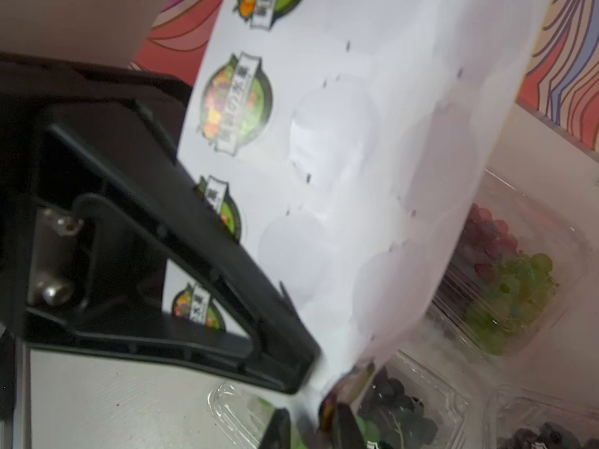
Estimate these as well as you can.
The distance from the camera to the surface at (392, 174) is 8 cm.
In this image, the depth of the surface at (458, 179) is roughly 8 cm.
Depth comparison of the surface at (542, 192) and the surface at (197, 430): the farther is the surface at (542, 192).
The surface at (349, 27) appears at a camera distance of 8 cm.
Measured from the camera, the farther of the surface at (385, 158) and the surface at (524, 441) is the surface at (524, 441).
